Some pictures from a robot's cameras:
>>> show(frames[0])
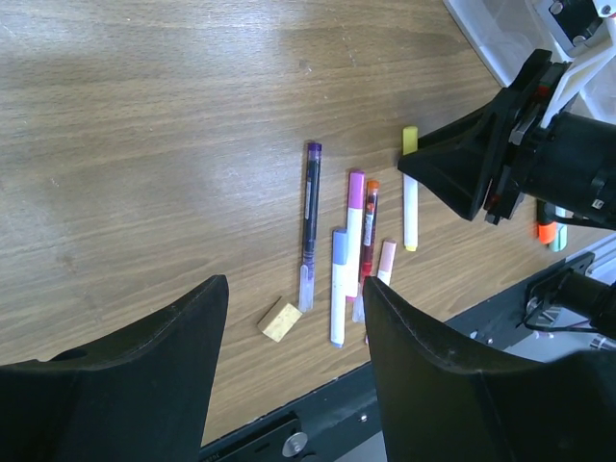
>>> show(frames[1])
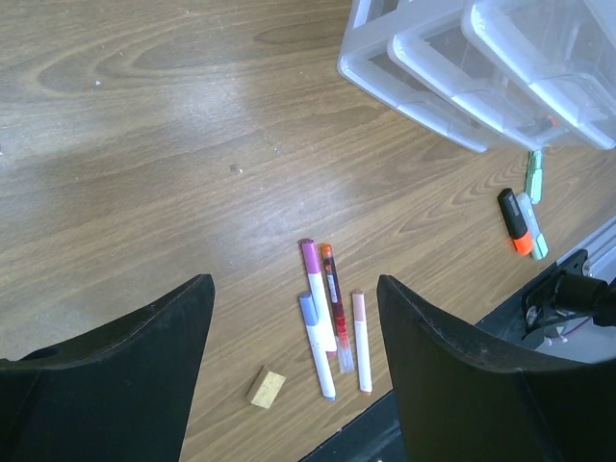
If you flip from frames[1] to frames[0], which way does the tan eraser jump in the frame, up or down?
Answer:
Up.
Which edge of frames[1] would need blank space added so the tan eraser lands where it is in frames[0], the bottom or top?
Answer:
Bottom.
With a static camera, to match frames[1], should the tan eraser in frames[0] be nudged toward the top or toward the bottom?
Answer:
Toward the bottom.
